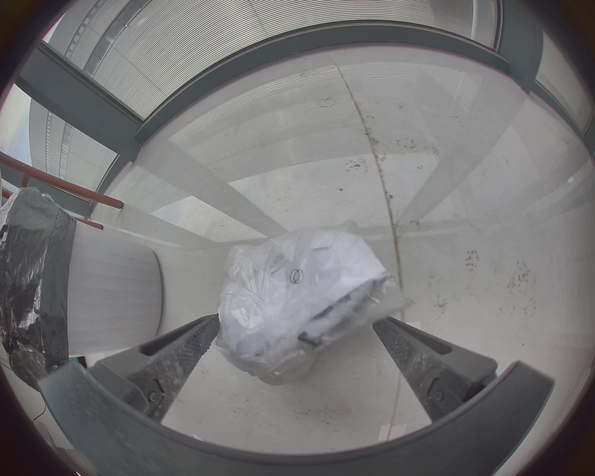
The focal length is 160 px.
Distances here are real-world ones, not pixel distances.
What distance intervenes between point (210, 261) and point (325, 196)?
0.148 meters

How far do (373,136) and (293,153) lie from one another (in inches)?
3.70

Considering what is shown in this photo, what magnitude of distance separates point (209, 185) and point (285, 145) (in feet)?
0.400

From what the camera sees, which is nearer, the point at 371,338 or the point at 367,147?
the point at 371,338

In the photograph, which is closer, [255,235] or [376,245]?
[376,245]

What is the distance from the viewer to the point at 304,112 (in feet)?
0.621

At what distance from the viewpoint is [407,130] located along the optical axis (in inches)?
5.44

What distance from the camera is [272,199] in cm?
16.8

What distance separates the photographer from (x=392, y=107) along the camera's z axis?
15.1 cm

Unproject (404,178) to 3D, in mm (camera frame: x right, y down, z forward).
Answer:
(102, -58, 130)

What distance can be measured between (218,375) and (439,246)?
0.261m

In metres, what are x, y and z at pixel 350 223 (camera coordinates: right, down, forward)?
(0.047, -0.013, 0.136)

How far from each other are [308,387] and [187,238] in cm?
22.9

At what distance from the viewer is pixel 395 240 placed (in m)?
0.121

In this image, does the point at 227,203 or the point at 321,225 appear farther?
the point at 227,203

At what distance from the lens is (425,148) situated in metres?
0.128

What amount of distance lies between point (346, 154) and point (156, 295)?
31.3 centimetres

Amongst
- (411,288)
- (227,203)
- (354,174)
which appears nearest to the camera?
(411,288)

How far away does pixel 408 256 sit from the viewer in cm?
11.5

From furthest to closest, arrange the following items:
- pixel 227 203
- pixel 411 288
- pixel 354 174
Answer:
pixel 227 203 → pixel 354 174 → pixel 411 288

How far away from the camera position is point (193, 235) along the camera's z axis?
0.196 m

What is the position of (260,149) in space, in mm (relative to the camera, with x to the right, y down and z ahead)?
(-49, -119, 195)

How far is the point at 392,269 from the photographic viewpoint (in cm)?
11.7
